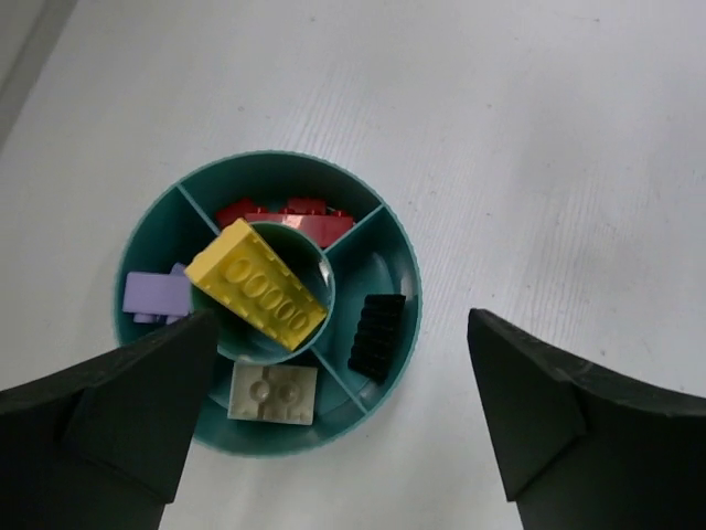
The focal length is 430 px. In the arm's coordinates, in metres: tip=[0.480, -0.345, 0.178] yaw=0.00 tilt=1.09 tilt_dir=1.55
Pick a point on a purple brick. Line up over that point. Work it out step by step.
Purple brick: pixel (152, 293)
Spot straight below the gripper: (340, 336)
Offset right in the image ≈ -0.091 m
Offset up in the image ≈ 0.017 m
Image right, in the arm's axes = (cos(yaw), sin(yaw)) = (cos(0.00), sin(0.00)) = (1.000, 0.000)
Image up, in the arm's axes = (-sin(yaw), cos(yaw)) = (0.000, 1.000)
Move = offset right × image right + offset up × image up = -0.091 × (1.000, 0.000) + 0.017 × (0.000, 1.000) = (-0.091, 0.017) m
Target = tip + move = (0.480, -0.345) + (-0.091, 0.017) = (0.389, -0.328) m
Distance to move = √((-0.091)² + 0.017²) = 0.093 m
Lined up already (within 0.02 m)? 0.093 ≥ 0.02, so no
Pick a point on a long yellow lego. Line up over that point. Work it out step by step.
Long yellow lego: pixel (238, 271)
Spot straight below the gripper: (340, 336)
Offset right in the image ≈ -0.044 m
Offset up in the image ≈ 0.023 m
Image right, in the arm's axes = (cos(yaw), sin(yaw)) = (cos(0.00), sin(0.00)) = (1.000, 0.000)
Image up, in the arm's axes = (-sin(yaw), cos(yaw)) = (0.000, 1.000)
Move = offset right × image right + offset up × image up = -0.044 × (1.000, 0.000) + 0.023 × (0.000, 1.000) = (-0.044, 0.023) m
Target = tip + move = (0.480, -0.345) + (-0.044, 0.023) = (0.436, -0.322) m
Distance to move = √((-0.044)² + 0.023²) = 0.050 m
Lined up already (within 0.02 m)? 0.050 ≥ 0.02, so no
